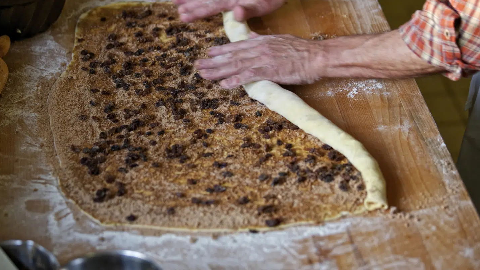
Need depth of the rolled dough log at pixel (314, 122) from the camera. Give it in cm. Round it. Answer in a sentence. The camera is separated from the rolled dough log at pixel (314, 122) by 110 cm.
